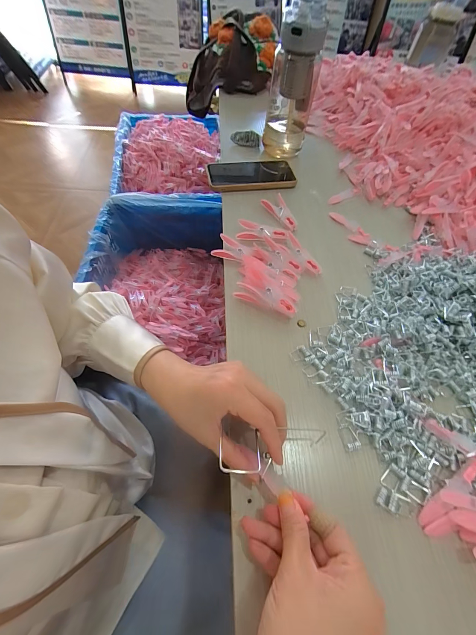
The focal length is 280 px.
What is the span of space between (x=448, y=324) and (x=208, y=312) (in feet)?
2.168

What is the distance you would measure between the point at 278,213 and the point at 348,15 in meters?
2.315

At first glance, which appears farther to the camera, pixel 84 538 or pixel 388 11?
pixel 388 11

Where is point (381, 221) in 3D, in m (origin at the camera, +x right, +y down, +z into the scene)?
(0.235, -0.157, 0.460)

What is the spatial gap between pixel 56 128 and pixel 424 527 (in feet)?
9.013

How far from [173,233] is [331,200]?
0.723m

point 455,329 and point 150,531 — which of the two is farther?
point 150,531

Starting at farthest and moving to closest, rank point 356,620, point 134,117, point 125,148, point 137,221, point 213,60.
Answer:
1. point 134,117
2. point 125,148
3. point 137,221
4. point 213,60
5. point 356,620

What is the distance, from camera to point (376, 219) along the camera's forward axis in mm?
463

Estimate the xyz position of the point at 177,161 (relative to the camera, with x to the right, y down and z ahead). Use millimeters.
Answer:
(-236, -611, 1093)

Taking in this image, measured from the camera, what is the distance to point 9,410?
0.180 meters

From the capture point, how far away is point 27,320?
217 millimetres

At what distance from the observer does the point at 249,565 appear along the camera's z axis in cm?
22.3

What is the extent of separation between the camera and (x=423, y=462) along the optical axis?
265mm

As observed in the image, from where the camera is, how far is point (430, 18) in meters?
0.805

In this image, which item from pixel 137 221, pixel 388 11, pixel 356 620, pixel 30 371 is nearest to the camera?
pixel 356 620

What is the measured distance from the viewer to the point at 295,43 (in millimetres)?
417

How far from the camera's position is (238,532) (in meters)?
0.233

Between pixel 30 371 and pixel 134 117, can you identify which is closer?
pixel 30 371

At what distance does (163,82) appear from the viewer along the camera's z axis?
2.207 meters

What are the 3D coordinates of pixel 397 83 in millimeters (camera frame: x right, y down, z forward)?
(351, -515, 615)

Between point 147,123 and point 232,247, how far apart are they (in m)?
1.177

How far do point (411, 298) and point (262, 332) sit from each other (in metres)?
0.198
